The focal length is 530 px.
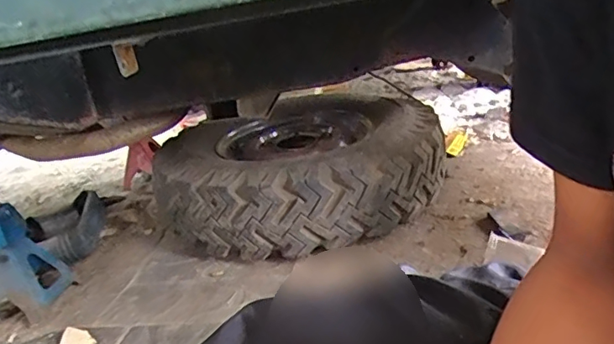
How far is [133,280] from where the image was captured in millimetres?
1203

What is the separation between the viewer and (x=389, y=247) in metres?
1.145

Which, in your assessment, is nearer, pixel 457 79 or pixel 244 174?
pixel 244 174

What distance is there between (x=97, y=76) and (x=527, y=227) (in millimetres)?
879

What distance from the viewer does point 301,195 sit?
105.6 cm

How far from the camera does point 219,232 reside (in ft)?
3.696

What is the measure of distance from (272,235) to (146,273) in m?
0.344

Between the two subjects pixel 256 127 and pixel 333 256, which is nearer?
pixel 333 256

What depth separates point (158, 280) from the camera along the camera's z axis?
1186 mm

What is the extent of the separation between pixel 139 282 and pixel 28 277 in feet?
0.749

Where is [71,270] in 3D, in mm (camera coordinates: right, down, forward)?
(-526, 221, 1183)

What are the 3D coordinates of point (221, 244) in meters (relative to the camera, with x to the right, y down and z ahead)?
(-0.185, 0.157, 1.148)

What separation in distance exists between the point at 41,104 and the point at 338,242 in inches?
24.60

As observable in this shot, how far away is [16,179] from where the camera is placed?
1.884 meters

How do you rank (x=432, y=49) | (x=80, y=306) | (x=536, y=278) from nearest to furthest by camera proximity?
(x=536, y=278) → (x=432, y=49) → (x=80, y=306)

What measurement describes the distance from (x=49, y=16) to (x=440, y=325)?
426mm

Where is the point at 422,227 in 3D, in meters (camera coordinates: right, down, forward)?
(0.255, 0.123, 1.176)

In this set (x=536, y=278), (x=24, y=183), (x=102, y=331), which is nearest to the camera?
(x=536, y=278)

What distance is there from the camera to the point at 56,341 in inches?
39.45

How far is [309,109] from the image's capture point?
4.947 feet

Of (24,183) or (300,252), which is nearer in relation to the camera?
(300,252)

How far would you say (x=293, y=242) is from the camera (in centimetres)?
109.4

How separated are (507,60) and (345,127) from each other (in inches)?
22.24
